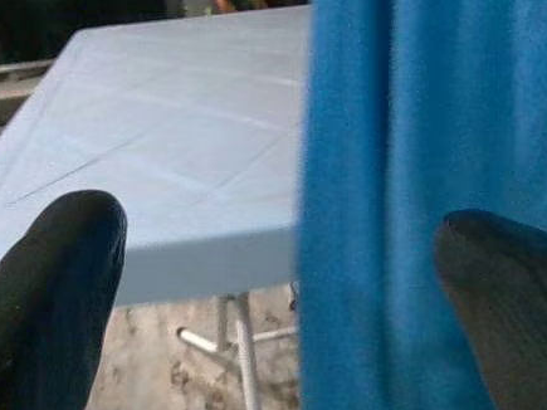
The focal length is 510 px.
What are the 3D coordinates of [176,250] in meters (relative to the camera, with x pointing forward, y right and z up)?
(0.288, -0.054, -0.026)

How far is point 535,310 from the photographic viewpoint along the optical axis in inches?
2.87

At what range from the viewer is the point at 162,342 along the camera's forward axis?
1.228m

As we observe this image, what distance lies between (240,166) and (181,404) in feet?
2.807

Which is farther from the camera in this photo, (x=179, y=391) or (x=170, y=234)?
(x=179, y=391)

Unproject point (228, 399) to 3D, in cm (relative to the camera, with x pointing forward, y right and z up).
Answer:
(109.0, -9.5, -40.8)

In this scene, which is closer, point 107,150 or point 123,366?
point 107,150

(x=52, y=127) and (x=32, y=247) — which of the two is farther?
(x=52, y=127)

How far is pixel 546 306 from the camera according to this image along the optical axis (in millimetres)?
71

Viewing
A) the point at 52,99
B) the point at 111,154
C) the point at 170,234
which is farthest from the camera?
the point at 52,99

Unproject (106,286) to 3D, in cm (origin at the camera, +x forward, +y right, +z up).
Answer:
(8.9, -2.9, -1.4)

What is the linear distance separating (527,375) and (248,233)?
0.220 m

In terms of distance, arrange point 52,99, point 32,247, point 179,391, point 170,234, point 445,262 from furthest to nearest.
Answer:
point 179,391, point 52,99, point 170,234, point 445,262, point 32,247

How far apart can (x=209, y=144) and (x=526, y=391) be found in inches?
14.01

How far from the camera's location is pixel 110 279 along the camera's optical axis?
9.0 centimetres

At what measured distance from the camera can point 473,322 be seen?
0.091 m

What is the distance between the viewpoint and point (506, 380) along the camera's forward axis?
0.263 feet

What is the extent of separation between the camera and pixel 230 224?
29.8 centimetres

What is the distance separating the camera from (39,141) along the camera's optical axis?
1.427 feet

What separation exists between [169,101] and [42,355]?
0.478 m

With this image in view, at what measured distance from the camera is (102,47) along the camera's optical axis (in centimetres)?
78.9

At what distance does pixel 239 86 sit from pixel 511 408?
510 mm
